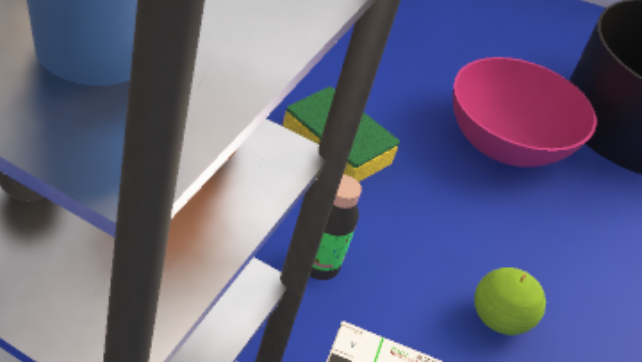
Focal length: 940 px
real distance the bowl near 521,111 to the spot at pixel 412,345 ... 15.3 inches
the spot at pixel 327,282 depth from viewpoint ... 36.7 inches
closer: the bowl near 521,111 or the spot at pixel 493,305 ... The spot at pixel 493,305
